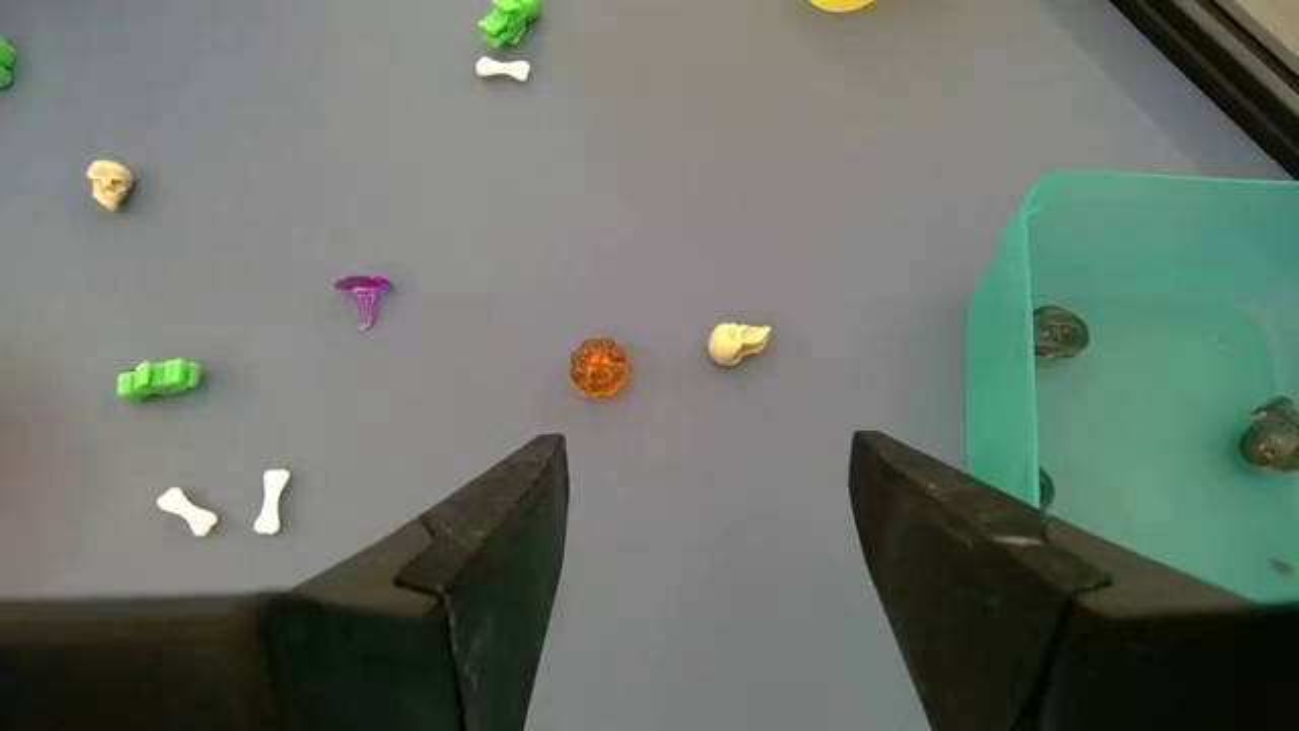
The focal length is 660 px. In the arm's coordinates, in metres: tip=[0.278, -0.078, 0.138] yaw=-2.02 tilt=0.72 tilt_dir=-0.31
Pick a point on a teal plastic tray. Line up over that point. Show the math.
Teal plastic tray: pixel (1161, 252)
Going straight down, the gripper lands at: (721, 546)
Error right in the image ≈ 0.160 m
Error up in the image ≈ 0.097 m
Image right, in the arm's axes = (cos(yaw), sin(yaw)) = (cos(-2.02), sin(-2.02)) = (-0.434, -0.901)
Image up, in the arm's axes = (-sin(yaw), cos(yaw)) = (0.901, -0.434)
Move = error right × image right + error up × image up = 0.160 × (-0.434, -0.901) + 0.097 × (0.901, -0.434) = (0.018, -0.186) m
Target = tip + move = (0.278, -0.078) + (0.018, -0.186) = (0.296, -0.264) m
Length of the move = √(0.018² + (-0.186)²) = 0.187 m
Lined up before moving (within 0.02 m)? 0.187 ≥ 0.02, so no
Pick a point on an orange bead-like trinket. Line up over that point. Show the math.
Orange bead-like trinket: pixel (597, 362)
Going straight down, the gripper lands at: (721, 546)
Error right in the image ≈ -0.046 m
Error up in the image ≈ 0.068 m
Image right, in the arm's axes = (cos(yaw), sin(yaw)) = (cos(-2.02), sin(-2.02)) = (-0.434, -0.901)
Image up, in the arm's axes = (-sin(yaw), cos(yaw)) = (0.901, -0.434)
Move = error right × image right + error up × image up = -0.046 × (-0.434, -0.901) + 0.068 × (0.901, -0.434) = (0.081, 0.012) m
Target = tip + move = (0.278, -0.078) + (0.081, 0.012) = (0.359, -0.066) m
Length of the move = √(0.081² + 0.012²) = 0.082 m
Lined up before moving (within 0.02 m)? 0.082 ≥ 0.02, so no
